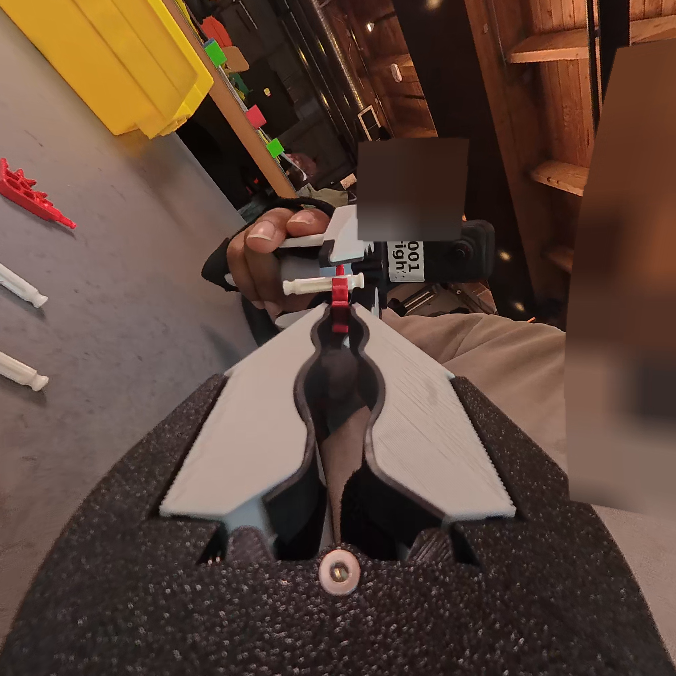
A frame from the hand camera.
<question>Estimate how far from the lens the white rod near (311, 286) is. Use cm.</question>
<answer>16.4</answer>
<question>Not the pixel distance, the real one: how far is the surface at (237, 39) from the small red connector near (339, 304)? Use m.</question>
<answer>6.012</answer>
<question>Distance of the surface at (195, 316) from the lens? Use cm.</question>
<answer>29.2</answer>
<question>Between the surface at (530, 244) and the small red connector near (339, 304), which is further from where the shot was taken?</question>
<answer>surface at (530, 244)</answer>
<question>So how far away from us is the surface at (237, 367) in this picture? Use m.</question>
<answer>0.102</answer>
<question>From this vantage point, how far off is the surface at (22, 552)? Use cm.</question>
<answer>10.6</answer>
